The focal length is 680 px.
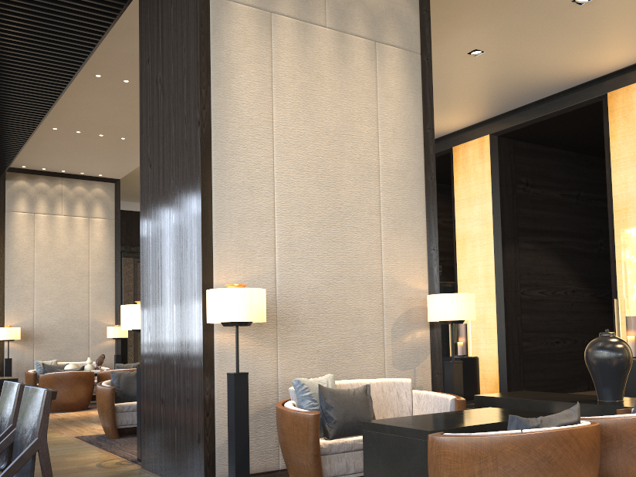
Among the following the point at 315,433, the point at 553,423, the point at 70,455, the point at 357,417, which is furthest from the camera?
the point at 70,455

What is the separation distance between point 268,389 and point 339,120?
212cm

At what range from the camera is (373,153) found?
550 cm

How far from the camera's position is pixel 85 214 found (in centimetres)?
1305

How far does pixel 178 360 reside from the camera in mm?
4812

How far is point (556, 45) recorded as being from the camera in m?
8.24

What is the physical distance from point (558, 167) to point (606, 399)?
776 centimetres

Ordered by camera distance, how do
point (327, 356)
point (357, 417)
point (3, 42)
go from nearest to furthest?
point (357, 417)
point (327, 356)
point (3, 42)

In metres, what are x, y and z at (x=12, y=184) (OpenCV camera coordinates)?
(-5.44, -0.94, 12.46)

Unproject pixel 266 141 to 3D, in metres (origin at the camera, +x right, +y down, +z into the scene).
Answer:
(-0.37, -0.69, 4.98)

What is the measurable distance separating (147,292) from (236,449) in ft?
5.84

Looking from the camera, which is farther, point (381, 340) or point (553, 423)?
point (381, 340)

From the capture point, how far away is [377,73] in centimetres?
563

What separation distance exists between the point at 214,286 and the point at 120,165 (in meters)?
8.53

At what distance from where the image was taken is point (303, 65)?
5.24 meters

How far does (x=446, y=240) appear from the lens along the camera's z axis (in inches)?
552

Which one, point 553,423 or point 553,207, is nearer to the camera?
point 553,423

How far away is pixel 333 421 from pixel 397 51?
3.14m

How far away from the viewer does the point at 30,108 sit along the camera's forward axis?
28.6 feet

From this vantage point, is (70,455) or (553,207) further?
(553,207)

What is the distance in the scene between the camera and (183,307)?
15.7 feet

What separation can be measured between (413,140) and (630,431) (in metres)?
3.18

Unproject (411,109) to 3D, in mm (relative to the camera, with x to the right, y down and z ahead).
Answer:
(782, -1071, 5780)
